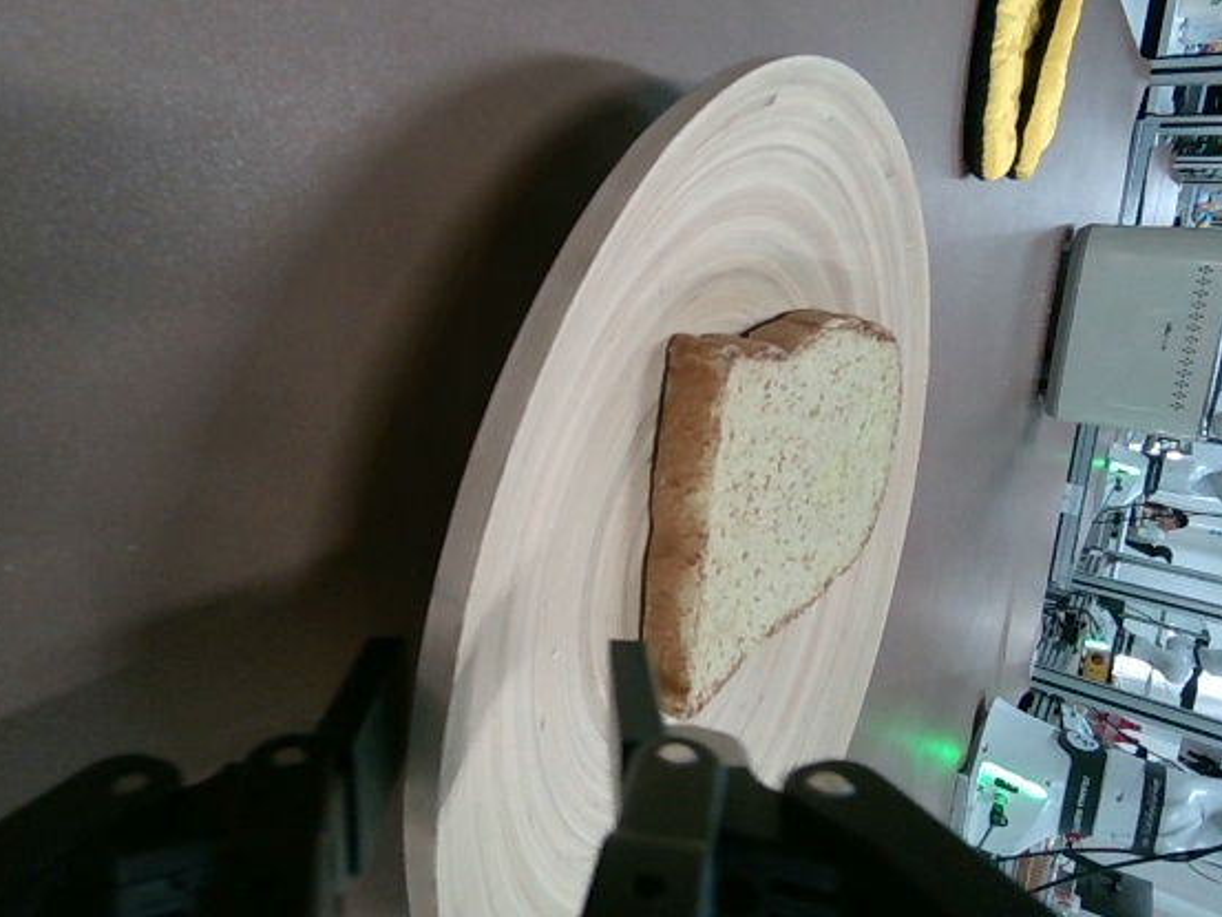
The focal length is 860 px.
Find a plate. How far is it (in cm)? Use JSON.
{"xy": [730, 211], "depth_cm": 22.6}
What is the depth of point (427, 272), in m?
0.183
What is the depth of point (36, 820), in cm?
10.1
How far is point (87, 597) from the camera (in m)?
0.134
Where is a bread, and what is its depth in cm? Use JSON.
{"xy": [774, 487], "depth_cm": 26.5}
